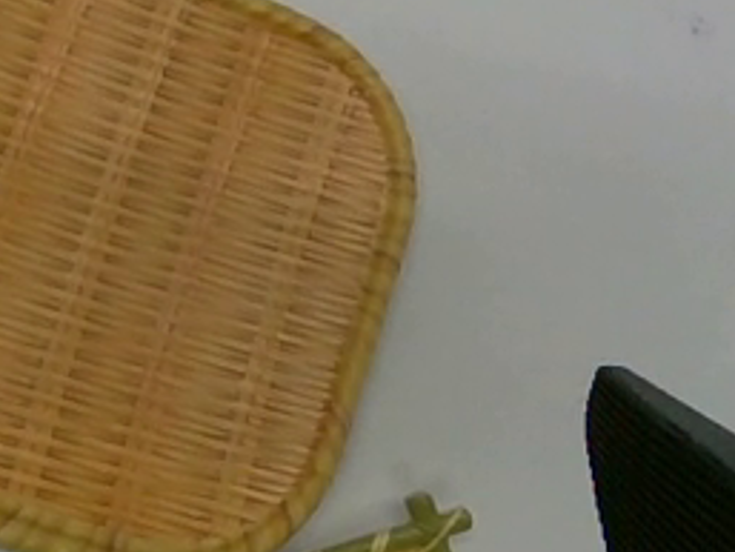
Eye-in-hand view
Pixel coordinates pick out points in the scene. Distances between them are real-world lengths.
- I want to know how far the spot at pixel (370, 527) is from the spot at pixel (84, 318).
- About 12.1 centimeters, straight-line.
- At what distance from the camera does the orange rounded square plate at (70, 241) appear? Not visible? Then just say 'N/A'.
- 36.4 centimeters, roughly.
